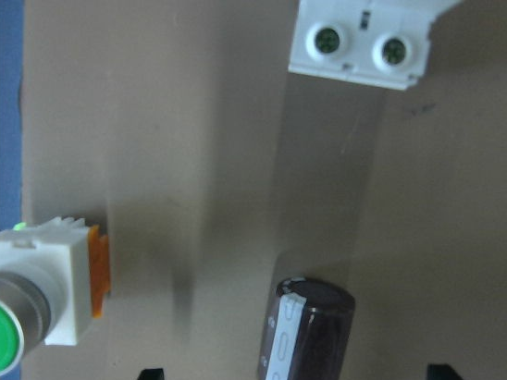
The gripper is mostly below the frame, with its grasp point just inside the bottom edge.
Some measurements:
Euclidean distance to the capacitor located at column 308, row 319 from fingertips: 1.0 inches.
